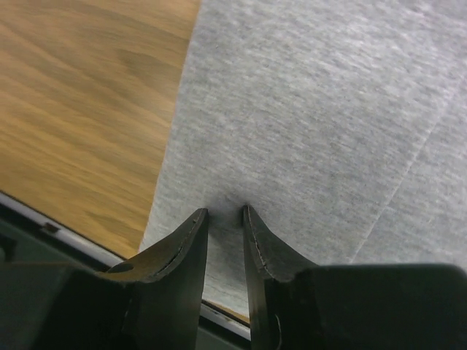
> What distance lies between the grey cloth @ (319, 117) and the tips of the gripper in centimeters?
Approximately 6.6cm.
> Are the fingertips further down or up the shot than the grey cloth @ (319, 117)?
Down.
